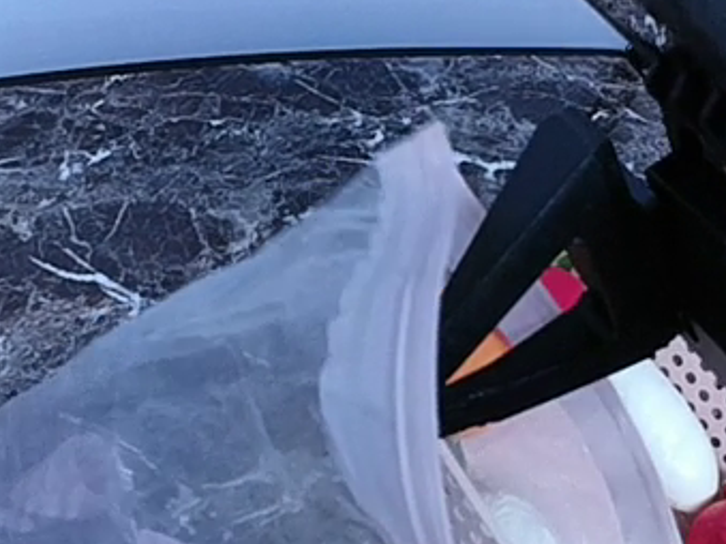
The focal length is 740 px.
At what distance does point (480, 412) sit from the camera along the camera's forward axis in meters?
0.158

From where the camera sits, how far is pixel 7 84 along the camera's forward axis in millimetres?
525

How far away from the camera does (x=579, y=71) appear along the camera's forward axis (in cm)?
73.8

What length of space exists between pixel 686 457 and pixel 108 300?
1.208ft

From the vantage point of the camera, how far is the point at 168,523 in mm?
293

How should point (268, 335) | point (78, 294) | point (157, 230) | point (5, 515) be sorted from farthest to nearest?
1. point (157, 230)
2. point (78, 294)
3. point (5, 515)
4. point (268, 335)

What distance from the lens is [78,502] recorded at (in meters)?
0.313

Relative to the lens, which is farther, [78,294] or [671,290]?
[78,294]

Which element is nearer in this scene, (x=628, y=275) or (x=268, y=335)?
(x=628, y=275)

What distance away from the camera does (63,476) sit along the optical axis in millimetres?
322

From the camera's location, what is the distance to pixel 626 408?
0.420m

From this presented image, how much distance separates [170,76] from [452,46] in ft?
0.982

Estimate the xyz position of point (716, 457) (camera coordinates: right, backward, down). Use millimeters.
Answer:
(222, -419, 120)

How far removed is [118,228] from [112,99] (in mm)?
127

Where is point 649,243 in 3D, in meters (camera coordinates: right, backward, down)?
(0.060, -0.146, -0.006)

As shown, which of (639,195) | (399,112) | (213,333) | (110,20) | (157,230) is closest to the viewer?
(639,195)

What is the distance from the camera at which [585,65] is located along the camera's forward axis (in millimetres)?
749

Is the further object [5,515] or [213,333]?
[5,515]

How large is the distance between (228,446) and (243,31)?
429 mm

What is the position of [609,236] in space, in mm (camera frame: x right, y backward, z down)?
(49, -141, -7)

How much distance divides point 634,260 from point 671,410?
1.051ft

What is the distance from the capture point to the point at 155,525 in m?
0.296

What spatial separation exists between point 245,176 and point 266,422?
297 millimetres
